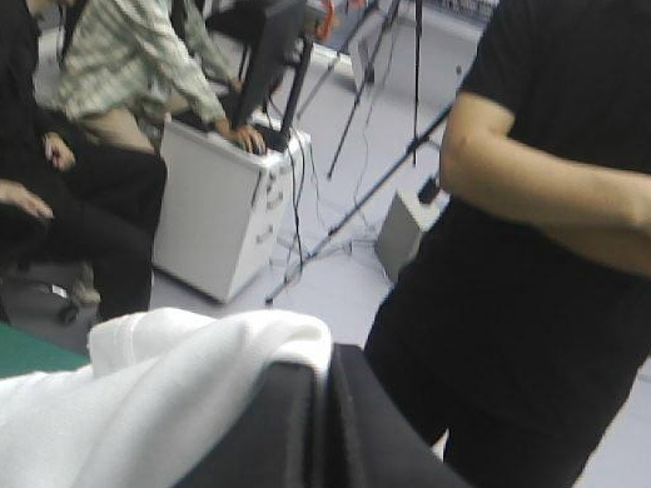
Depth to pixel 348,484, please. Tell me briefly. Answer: The camera is separated from pixel 348,484 by 76 mm.
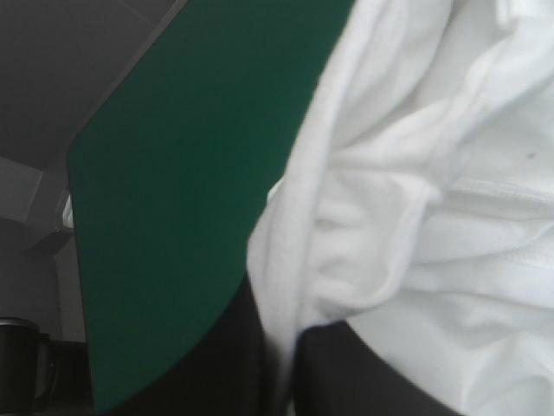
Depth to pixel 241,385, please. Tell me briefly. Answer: The camera is separated from pixel 241,385 by 67 mm.
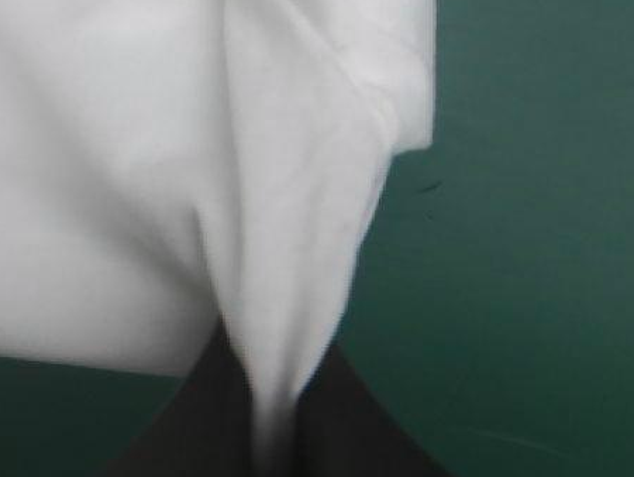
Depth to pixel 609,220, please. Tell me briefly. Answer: The camera is separated from pixel 609,220 by 233 mm.
